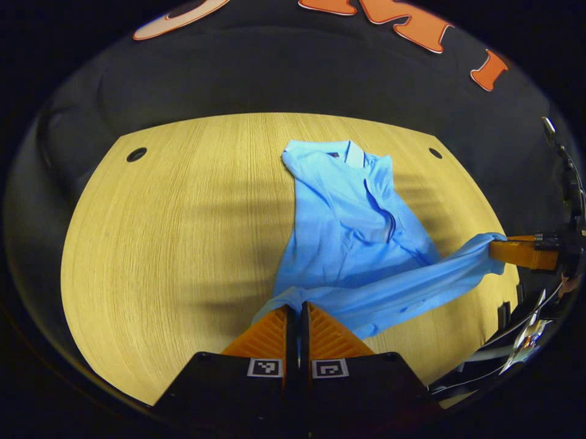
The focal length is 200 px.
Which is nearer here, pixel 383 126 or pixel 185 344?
pixel 185 344

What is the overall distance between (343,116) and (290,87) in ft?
0.576

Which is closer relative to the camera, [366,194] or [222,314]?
[222,314]

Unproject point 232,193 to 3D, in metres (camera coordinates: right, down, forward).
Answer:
(-0.090, -0.044, 0.278)

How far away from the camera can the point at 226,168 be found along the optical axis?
30.4cm

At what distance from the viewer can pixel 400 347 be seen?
0.598 ft

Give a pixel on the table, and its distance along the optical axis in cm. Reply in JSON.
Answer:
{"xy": [164, 231], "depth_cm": 24.3}

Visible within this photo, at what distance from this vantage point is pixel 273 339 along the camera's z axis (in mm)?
92

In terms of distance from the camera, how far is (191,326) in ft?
0.600

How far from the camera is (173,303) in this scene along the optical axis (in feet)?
0.637

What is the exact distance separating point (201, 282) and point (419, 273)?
26.4 centimetres

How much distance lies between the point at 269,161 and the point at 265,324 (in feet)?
0.928

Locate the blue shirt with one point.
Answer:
(353, 231)

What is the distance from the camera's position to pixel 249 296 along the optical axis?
0.209 m

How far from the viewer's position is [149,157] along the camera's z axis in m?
0.325

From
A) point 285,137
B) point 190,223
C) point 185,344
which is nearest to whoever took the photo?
point 185,344

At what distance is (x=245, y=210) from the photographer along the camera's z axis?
265mm

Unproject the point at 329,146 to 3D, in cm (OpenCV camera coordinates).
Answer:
(7.2, -16.5, 35.6)

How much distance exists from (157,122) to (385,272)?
2.034 feet
